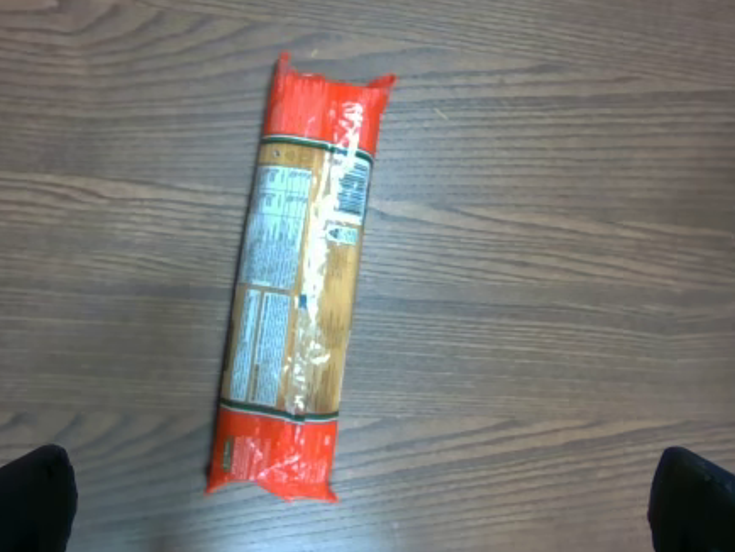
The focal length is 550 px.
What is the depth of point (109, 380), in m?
0.38
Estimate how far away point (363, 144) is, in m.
0.37
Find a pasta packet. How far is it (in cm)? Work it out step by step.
Pixel: (275, 442)
Edges: (271, 492), (329, 80)
Apparent size = √((329 - 271)² + (492 - 80)²) = 416 px
Real size ≈ 27.7 cm
Depth = focal length × real size / apparent size = 550 × 27.7 / 416 = 36.6 cm
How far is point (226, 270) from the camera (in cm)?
39.1
